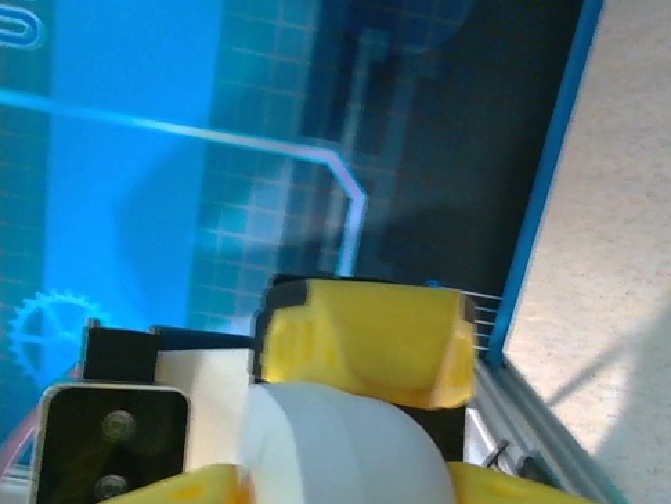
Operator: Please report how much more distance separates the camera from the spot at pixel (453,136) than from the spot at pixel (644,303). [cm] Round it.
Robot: roughly 27cm
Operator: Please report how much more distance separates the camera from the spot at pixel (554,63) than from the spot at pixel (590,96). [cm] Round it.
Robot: roughly 10cm
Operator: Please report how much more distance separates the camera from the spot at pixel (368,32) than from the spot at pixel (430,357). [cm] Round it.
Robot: roughly 56cm
